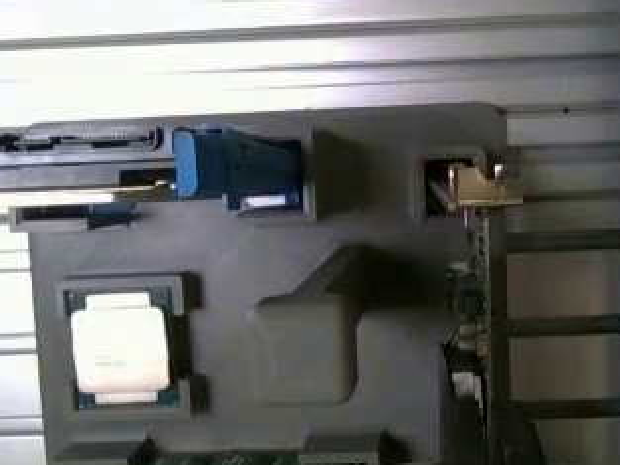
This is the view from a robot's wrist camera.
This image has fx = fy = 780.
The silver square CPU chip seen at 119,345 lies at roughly 14.3 in from the camera.
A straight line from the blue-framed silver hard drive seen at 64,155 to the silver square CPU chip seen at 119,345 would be 6.6 in long.
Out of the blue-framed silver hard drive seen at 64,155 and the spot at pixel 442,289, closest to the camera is the blue-framed silver hard drive seen at 64,155.
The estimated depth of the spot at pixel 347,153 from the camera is 13.9 in.
